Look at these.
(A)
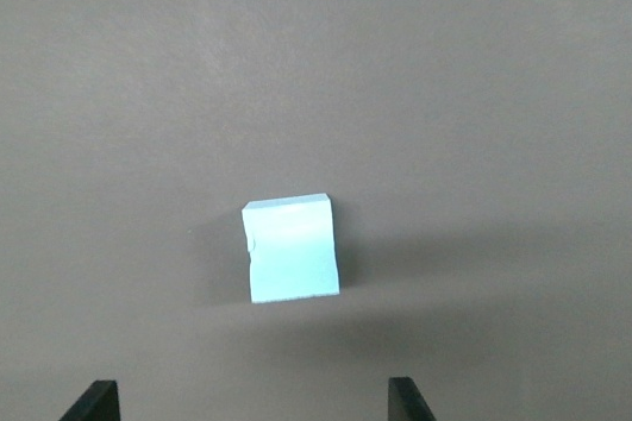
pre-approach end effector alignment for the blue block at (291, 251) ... 1 cm right / 4 cm up.
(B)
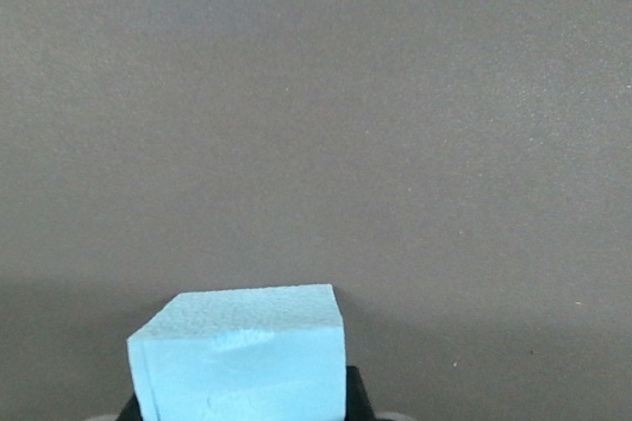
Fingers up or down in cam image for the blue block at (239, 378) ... Up.
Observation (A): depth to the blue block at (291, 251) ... 29 cm.
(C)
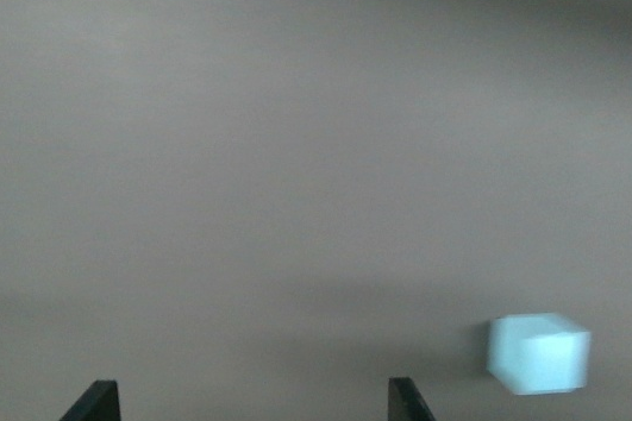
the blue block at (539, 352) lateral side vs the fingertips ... Right.
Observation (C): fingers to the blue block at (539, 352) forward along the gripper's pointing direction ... 30 cm.
